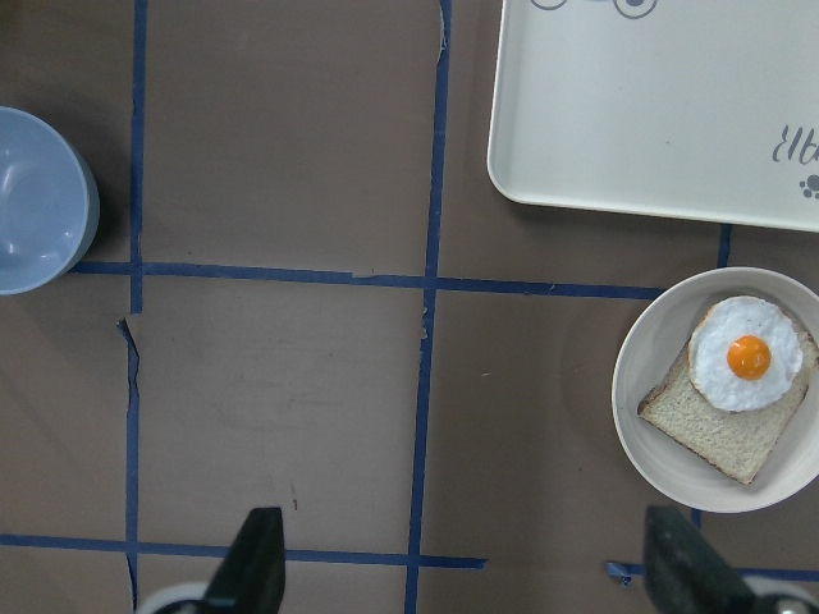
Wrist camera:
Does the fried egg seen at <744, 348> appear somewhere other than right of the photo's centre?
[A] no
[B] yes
A
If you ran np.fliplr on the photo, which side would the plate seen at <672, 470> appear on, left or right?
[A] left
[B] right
A
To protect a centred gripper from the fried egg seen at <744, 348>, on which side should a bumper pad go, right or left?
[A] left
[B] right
B
